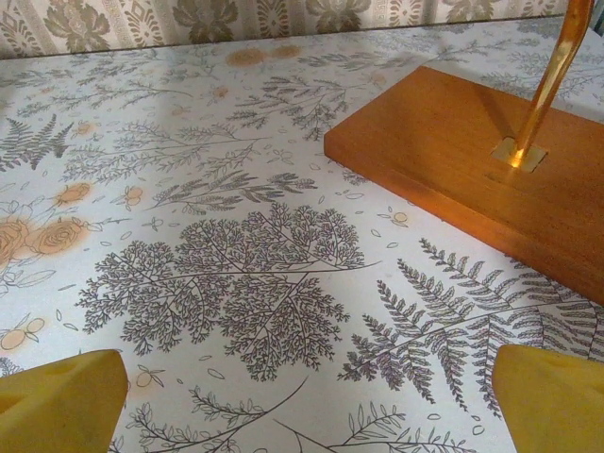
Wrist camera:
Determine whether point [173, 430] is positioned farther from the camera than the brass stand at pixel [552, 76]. no
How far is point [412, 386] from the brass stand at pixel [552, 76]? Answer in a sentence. My estimate is 16.4cm.
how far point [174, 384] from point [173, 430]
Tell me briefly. Straight line: 1.9cm.
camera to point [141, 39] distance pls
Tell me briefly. Roughly 40.9cm from the viewpoint.
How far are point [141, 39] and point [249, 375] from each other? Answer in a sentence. My estimate is 40.2cm.
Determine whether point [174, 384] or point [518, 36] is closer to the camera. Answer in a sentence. Point [174, 384] is nearer the lens.
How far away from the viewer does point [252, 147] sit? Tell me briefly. 27.3cm.
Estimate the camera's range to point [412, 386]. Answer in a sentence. It's about 15.7cm away.
